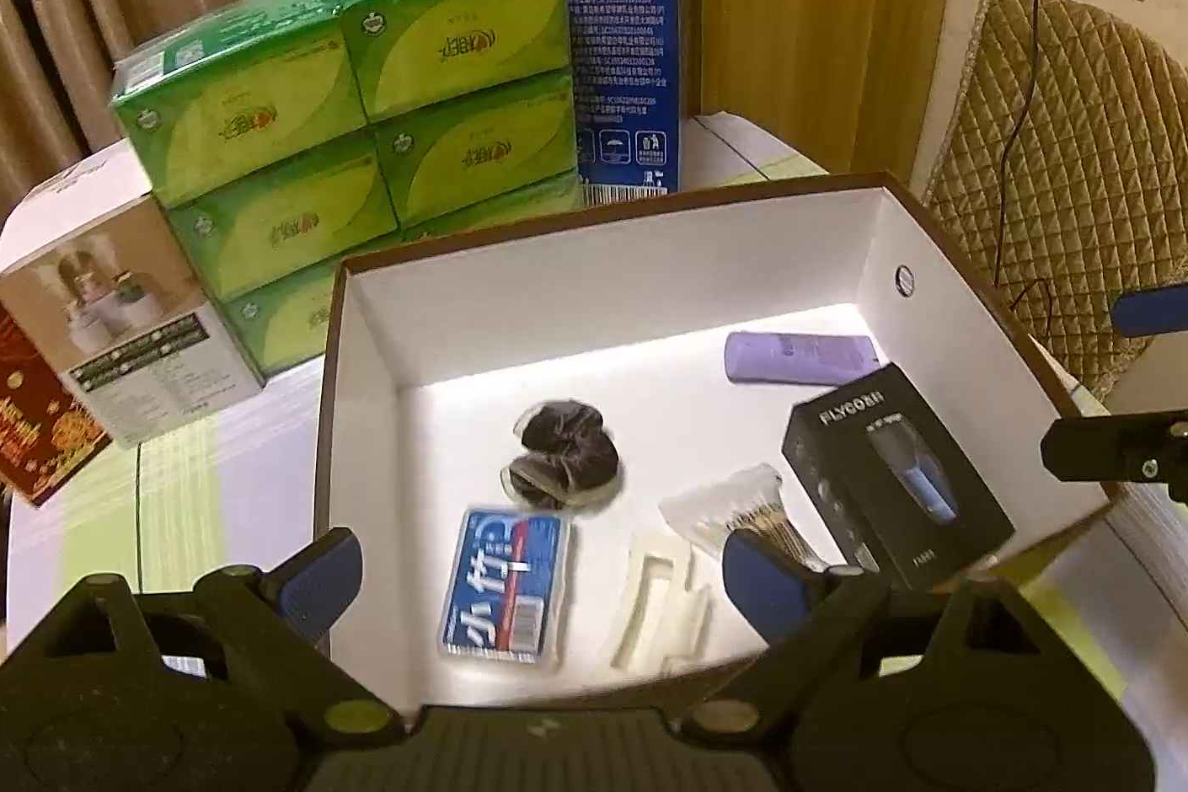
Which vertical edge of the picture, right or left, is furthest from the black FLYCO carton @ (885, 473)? left
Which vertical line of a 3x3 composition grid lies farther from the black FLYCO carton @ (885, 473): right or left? left
